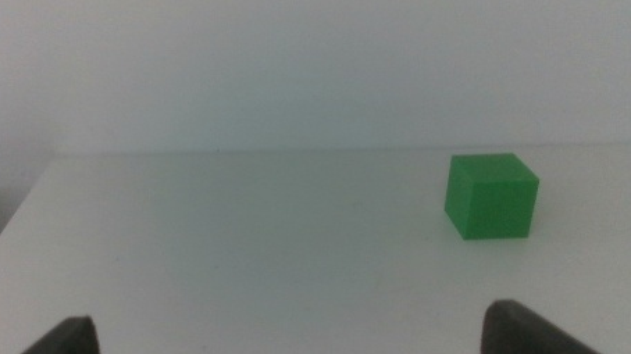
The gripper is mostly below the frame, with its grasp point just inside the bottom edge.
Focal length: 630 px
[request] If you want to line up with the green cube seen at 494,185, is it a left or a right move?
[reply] right
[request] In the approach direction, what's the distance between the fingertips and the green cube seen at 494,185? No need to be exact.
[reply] roughly 34 centimeters
